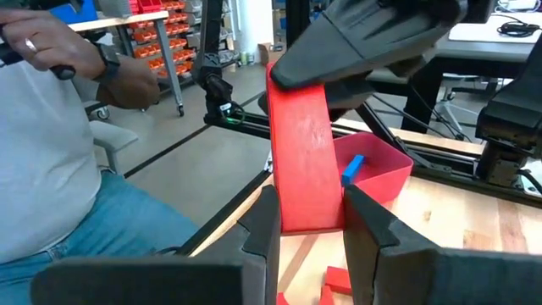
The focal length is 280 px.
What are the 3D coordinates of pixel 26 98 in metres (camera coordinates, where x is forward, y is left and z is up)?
(0.508, 0.468, 0.104)

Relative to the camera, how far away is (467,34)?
2.605 ft

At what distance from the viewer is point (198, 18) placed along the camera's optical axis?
3444 millimetres

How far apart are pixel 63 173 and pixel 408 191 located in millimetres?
722

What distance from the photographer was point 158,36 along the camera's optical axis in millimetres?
2412

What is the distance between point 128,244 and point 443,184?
71.8cm

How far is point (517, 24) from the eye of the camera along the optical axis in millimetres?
767

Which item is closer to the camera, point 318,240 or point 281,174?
point 281,174

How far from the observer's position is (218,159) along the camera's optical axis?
2.066 meters

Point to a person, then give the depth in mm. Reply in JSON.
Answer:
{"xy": [51, 144], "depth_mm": 568}

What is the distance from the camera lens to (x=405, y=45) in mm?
116

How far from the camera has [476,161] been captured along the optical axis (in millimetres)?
502

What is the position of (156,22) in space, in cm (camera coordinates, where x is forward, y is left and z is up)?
(234.5, 103.8, 113.8)

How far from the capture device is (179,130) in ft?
8.281

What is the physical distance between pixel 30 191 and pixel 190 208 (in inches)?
43.15

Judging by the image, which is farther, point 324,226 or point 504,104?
point 504,104
